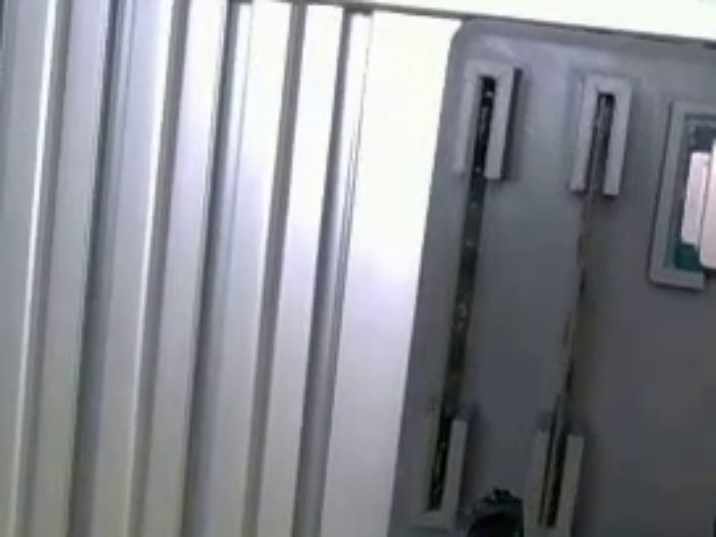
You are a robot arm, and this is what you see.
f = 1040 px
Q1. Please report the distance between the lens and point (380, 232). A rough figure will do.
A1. 14 in

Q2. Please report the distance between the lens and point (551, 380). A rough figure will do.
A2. 13 in

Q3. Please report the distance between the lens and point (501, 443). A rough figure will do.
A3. 13 in

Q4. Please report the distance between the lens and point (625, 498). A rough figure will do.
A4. 13 in

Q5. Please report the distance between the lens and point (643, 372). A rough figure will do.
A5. 13 in

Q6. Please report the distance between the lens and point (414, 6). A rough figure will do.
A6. 13 in

